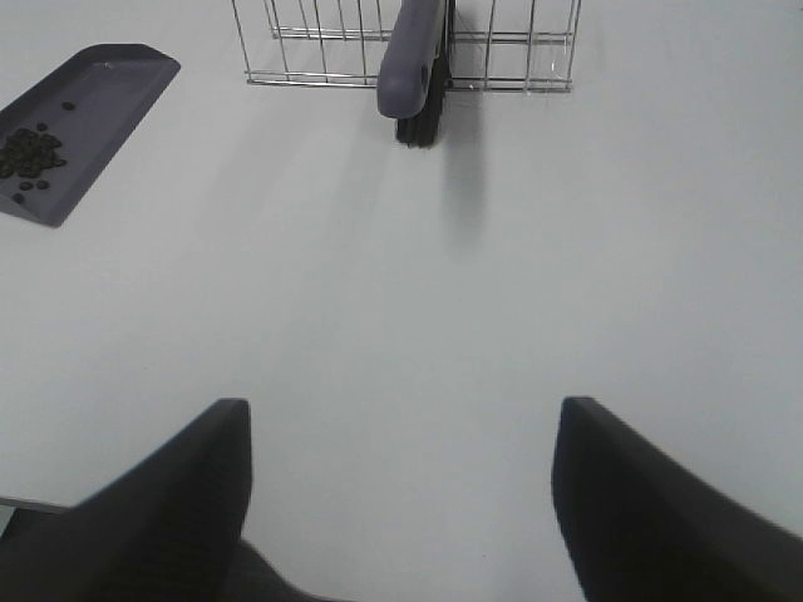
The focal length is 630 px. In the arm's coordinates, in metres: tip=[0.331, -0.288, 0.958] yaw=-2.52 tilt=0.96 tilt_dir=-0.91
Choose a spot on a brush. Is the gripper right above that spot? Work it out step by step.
Brush: pixel (413, 64)
Where the gripper would land: below the picture
Gap right in the picture ~ 0.007 m
Gap up in the picture ~ 0.267 m
Picture right, in the arm's axes = (cos(yaw), sin(yaw)) = (cos(-2.52), sin(-2.52)) = (-0.813, -0.582)
Picture up, in the arm's axes = (-sin(yaw), cos(yaw)) = (0.582, -0.813)
Move = gap right * picture right + gap up * picture up = 0.007 * (-0.813, -0.582) + 0.267 * (0.582, -0.813) = (0.150, -0.221) m
Goal = tip + move = (0.331, -0.288) + (0.150, -0.221) = (0.481, -0.509) m
Length of the move = sqrt(0.150**2 + (-0.221)**2) = 0.267 m
Lined up (within 0.02 m)? 0.267 >= 0.02, so no
